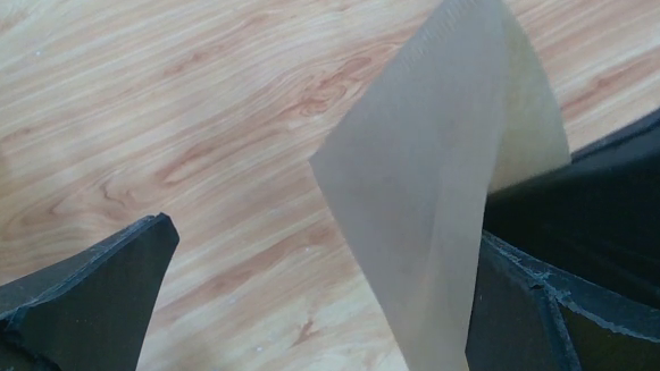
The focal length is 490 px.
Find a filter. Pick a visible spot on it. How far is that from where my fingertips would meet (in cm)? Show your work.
Where the fingertips would meet: pixel (304, 227), depth ≈ 14.9 cm
Filter: pixel (436, 178), depth ≈ 14.2 cm
Forward = object depth − fingertip depth = 14.2 − 14.9 = -0.7 cm
Right of the fingertips ≈ 3.8 cm
Down from the fingertips ≈ -1.5 cm
Total distance = √(forward² + right² + down²) = √((-0.7)² + 3.8² + (-1.5)²) = 4.1 cm
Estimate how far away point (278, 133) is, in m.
0.407
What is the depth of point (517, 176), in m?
0.133
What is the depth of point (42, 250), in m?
0.359
